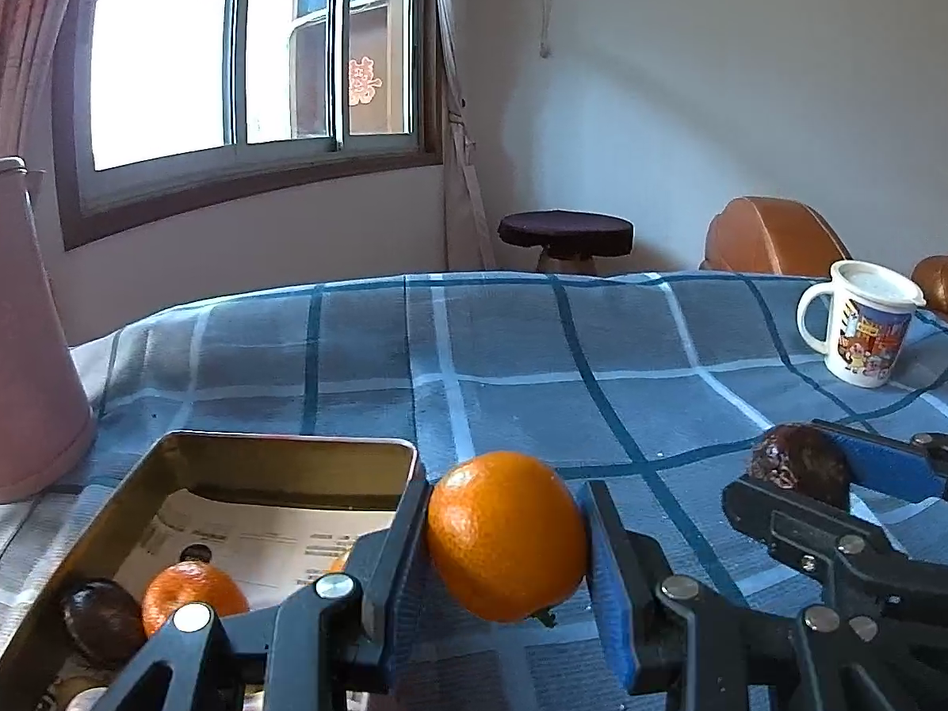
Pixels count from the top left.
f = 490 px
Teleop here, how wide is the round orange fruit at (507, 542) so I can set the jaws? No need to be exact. 33 mm
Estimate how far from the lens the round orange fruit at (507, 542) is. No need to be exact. 94 mm
